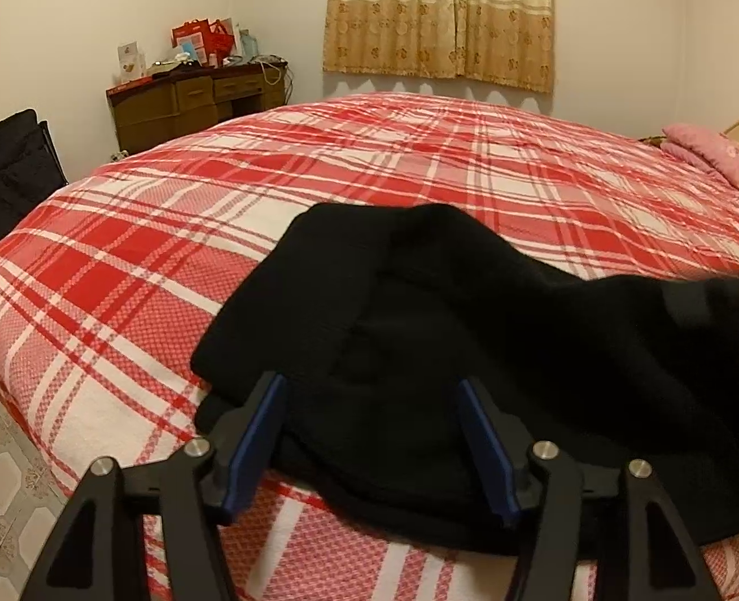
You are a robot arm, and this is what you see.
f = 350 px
Where in the image can you see the brown desk? [195, 100]
What depth does the camera see the spot at [294, 371] at? about 12.2 cm
